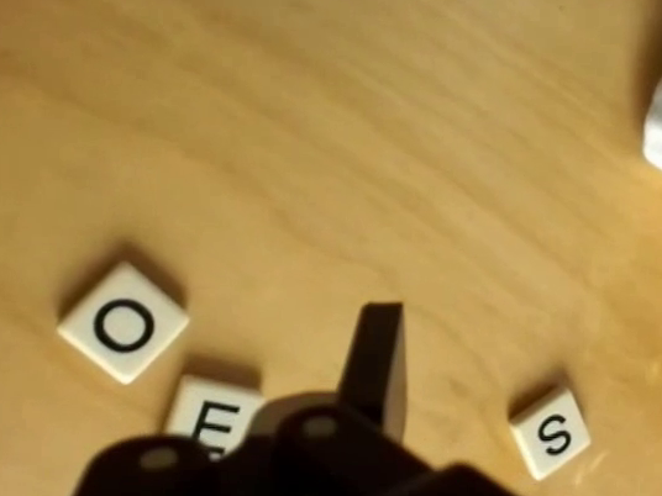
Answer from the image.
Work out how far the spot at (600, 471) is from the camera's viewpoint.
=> Approx. 24.2 centimetres
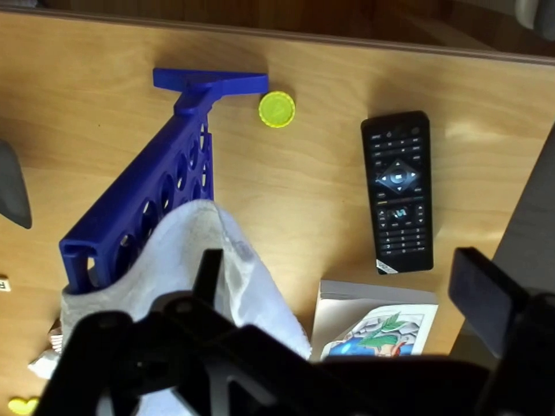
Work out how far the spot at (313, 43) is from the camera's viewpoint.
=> Approx. 35.2 centimetres
